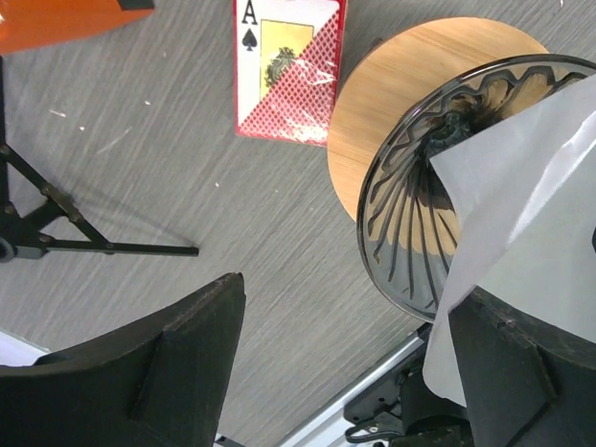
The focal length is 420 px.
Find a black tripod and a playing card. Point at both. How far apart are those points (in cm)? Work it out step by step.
Black tripod: pixel (9, 235), depth: about 26.5 cm
Playing card: pixel (287, 29), depth: about 24.4 cm
Difference in the image plane: about 22.1 cm
Depth difference = 26.5 - 24.4 = 2.1 cm
Distance = sqrt(difference in the image plane^2 + depth difference^2) = sqrt(22.1^2 + 2.1^2) = 22.2 cm
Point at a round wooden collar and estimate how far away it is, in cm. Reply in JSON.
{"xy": [448, 45], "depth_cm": 17.8}
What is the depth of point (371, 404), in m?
0.428
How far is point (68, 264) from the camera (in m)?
0.362
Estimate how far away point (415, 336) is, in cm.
38.8
